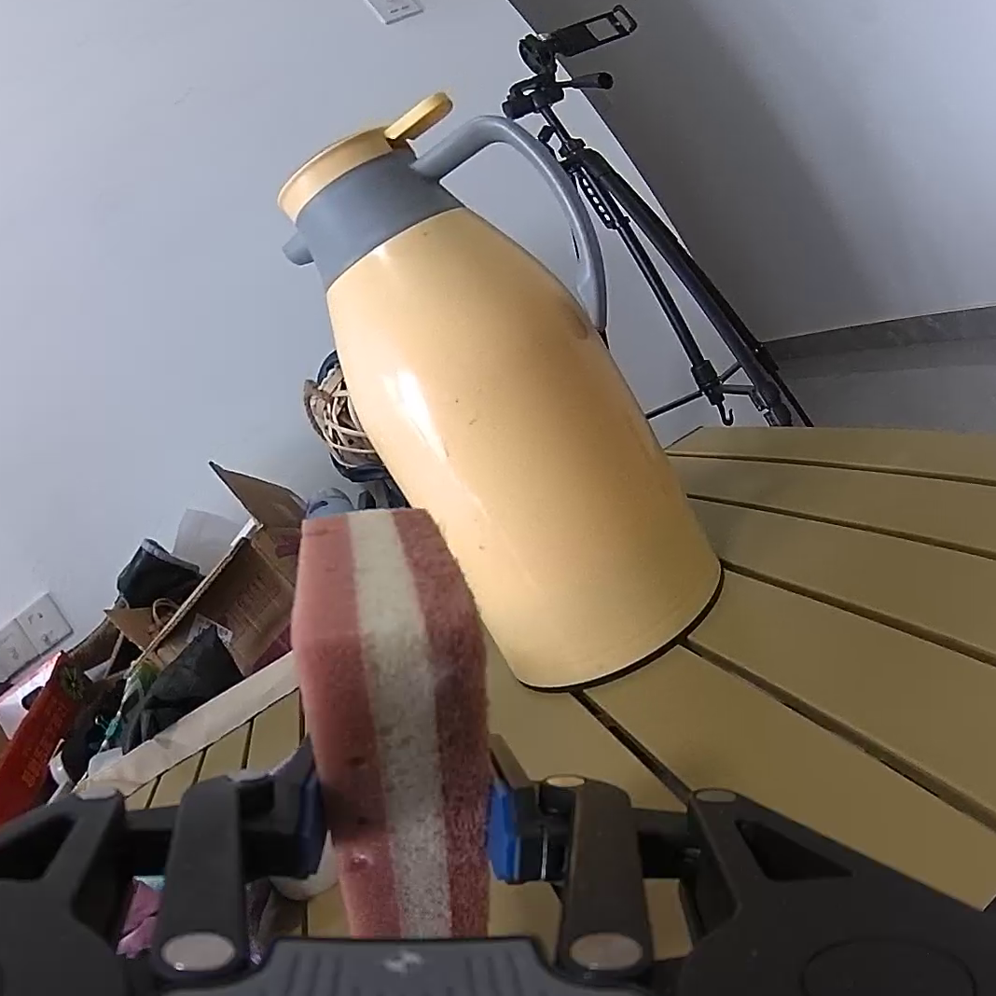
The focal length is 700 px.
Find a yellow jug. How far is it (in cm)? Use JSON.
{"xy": [498, 435], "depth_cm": 32.2}
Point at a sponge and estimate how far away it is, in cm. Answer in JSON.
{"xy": [395, 715], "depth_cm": 10.6}
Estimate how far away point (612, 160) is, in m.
1.165
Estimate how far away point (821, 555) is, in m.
0.323
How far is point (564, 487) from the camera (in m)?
0.327
